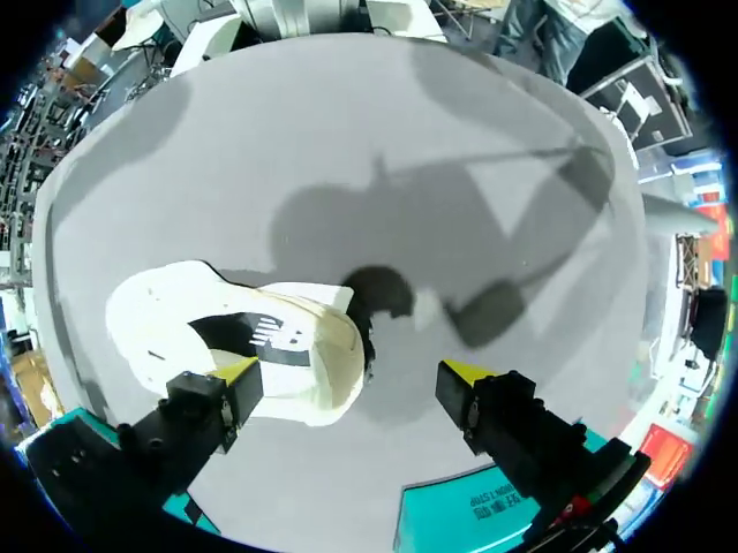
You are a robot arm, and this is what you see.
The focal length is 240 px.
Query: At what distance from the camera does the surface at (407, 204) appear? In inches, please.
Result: 8.6
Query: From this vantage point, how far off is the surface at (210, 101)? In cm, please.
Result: 19.5
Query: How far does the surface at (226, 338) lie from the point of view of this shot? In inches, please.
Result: 7.9
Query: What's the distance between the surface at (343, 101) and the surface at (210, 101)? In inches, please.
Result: 6.5
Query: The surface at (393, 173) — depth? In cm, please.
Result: 21.6
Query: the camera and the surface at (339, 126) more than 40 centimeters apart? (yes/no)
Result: No
